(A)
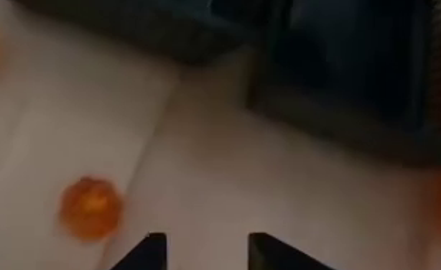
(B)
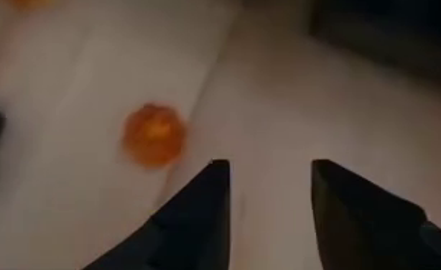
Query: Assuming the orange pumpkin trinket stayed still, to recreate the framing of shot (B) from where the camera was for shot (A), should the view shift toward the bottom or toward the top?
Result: toward the bottom
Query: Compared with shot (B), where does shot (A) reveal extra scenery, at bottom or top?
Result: top
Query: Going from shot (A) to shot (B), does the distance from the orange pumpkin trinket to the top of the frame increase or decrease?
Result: decrease
